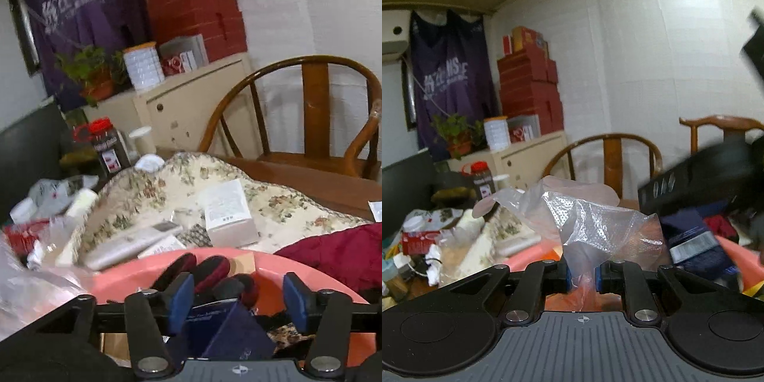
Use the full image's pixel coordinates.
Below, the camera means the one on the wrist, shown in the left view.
[request] From the camera's viewpoint, is the floral cloth near (160, 190) closer in than the pink basin near (137, 276)? Return JSON.
[reply] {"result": false}
[request] Checking: how far is the maroon quilted cloth near (373, 253) from the white box near (229, 215) in inches? No need to be exact. Return JSON.
[reply] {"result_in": 8}
[request] Measured from the camera, is the white box near (229, 215) farther than the maroon quilted cloth near (373, 253)? Return JSON.
[reply] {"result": true}
[request] how much further is pixel (186, 219) than the remote near (137, 243) from the cam
In inches, please. No need to be exact. Return JSON.
[reply] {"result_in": 3}
[request] Note to self: check how much farther pixel (215, 122) is from the camera than pixel (218, 234). In inches, please. No need to be exact. Return JSON.
[reply] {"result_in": 28}
[request] What depth would a depth sensor at the camera report for pixel (205, 87) in inches? No need to be exact. Return JSON.
[reply] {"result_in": 44}
